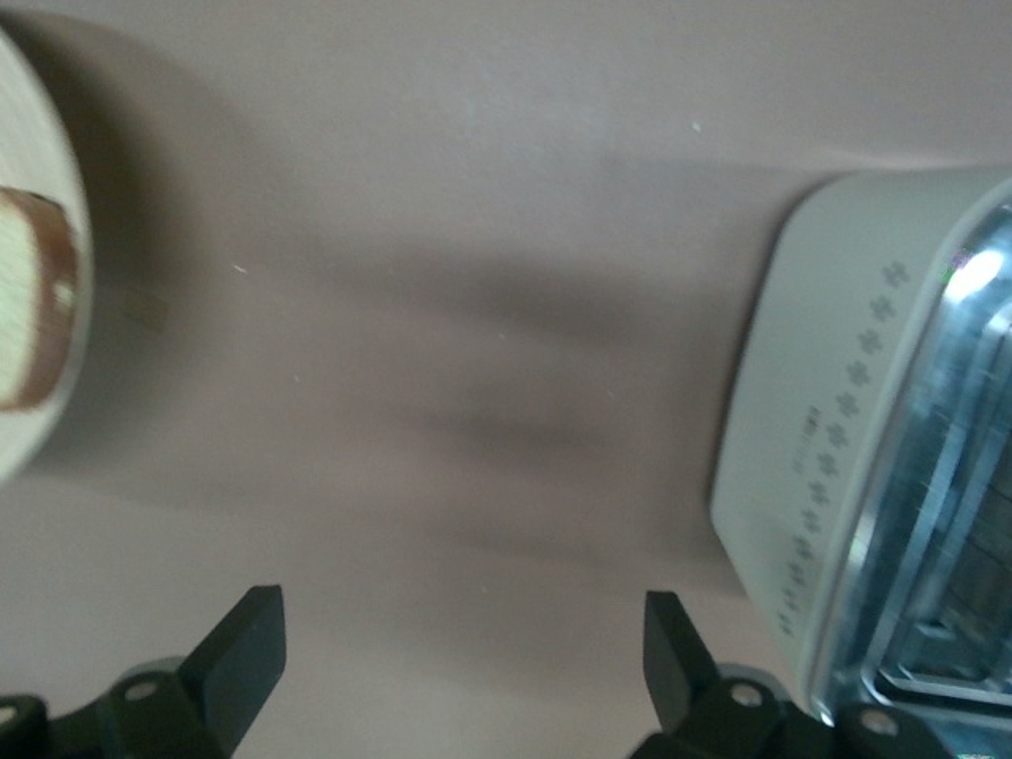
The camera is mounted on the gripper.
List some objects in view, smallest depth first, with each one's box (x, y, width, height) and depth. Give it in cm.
white toaster oven: [712, 169, 300, 588], 22.6 cm
bread slice: [0, 188, 77, 225], 33.2 cm
white plate: [0, 30, 93, 454], 35.1 cm

